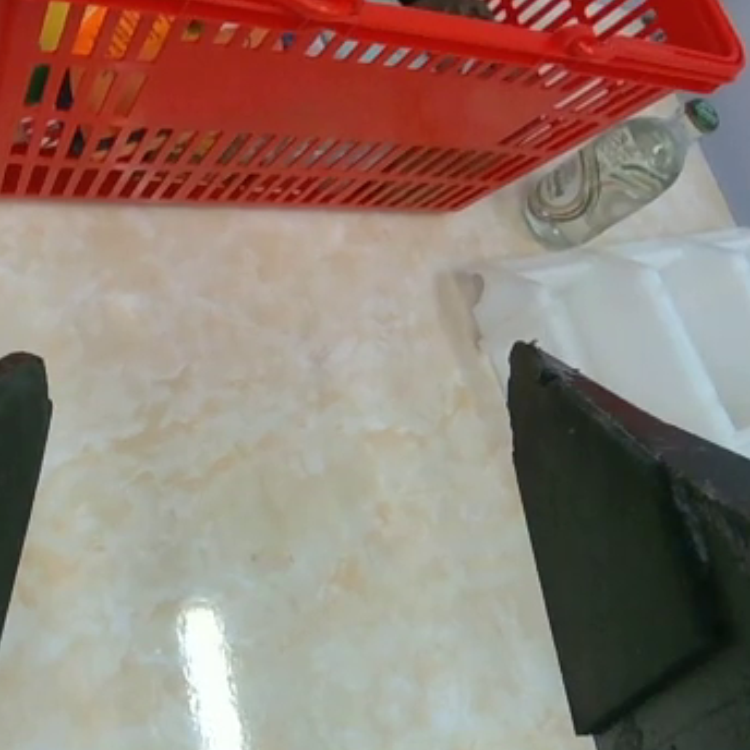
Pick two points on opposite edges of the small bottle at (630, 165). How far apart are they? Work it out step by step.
Actual span ≈ 16.7 cm
Edges: (531, 228), (716, 112)
Span in the image = √((716 − 531)² + (228 − 112)²) = 218 px
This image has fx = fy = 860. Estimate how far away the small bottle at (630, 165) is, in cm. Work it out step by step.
Distance from the camera = focal length × actual span ÷ span in the image = 860 × 16.7 ÷ 218 = 65.9 cm
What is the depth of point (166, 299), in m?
0.54
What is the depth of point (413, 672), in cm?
50.1
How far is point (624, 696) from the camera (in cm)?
9.8
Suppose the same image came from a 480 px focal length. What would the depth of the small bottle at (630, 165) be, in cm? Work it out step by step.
Distance from the camera = focal length × actual span ÷ span in the image = 480 × 16.7 ÷ 218 = 36.8 cm
